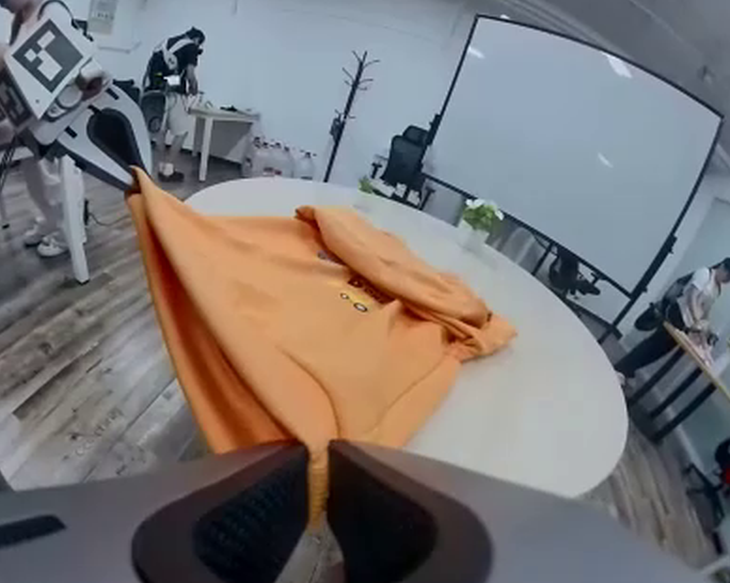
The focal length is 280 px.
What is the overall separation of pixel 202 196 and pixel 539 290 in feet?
2.906

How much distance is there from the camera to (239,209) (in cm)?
49.3

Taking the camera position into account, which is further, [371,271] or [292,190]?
[292,190]

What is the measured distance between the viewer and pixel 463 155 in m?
1.344

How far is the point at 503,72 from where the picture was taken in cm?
110.9

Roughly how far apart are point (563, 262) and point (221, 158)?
4522 mm

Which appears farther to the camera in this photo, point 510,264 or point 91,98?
point 510,264

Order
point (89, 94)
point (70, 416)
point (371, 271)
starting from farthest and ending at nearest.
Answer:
point (70, 416), point (371, 271), point (89, 94)

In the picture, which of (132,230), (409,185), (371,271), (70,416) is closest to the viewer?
(371,271)

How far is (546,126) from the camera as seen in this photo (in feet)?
3.569

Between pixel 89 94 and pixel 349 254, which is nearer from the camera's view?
pixel 89 94

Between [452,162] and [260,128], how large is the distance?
2.872 metres

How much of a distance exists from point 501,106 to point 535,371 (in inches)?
51.73

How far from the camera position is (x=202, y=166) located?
2.655 m

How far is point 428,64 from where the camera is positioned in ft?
8.715

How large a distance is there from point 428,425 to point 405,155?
3034 mm

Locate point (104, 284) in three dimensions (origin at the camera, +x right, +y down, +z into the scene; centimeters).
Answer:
(-129.9, -4.8, 107.4)

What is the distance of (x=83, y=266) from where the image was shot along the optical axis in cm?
99.4

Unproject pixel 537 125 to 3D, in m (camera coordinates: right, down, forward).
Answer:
(0.788, -0.741, 1.108)

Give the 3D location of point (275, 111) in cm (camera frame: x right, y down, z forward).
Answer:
(-103.6, -223.7, 306.9)

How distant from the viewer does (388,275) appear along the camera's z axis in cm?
37.5

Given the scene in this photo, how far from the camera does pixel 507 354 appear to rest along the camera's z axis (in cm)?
40.0

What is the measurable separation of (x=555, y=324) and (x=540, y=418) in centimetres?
38.1
